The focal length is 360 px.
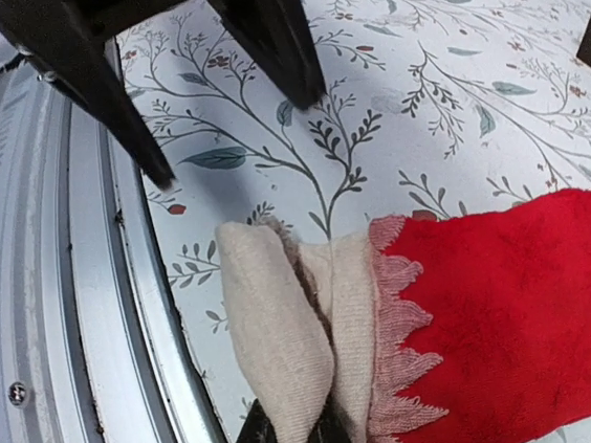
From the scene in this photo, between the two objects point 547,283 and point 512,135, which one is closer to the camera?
point 547,283

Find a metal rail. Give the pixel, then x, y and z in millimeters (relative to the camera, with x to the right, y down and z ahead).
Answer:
(57, 325), at (-100, 43, 123)

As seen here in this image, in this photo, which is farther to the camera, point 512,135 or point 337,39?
point 337,39

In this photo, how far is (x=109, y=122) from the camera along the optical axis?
0.240 feet

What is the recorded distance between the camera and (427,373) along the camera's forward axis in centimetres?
9.2

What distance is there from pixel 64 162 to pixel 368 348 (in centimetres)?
19.3

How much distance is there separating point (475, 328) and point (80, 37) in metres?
0.134

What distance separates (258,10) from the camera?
10.4 cm

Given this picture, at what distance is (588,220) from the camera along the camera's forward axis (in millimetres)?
111

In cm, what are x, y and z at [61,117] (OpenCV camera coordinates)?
(-16.5, -7.4, 20.8)

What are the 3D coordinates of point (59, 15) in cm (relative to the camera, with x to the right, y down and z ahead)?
(-5.3, -4.7, 6.0)

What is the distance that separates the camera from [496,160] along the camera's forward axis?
0.148m

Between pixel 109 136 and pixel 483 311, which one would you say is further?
pixel 109 136

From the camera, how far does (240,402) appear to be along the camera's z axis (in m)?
0.104

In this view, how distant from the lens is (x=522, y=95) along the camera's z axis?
174 mm

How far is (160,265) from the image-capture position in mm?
137

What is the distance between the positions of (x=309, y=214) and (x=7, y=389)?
0.497ft

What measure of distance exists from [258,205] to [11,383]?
0.442 feet
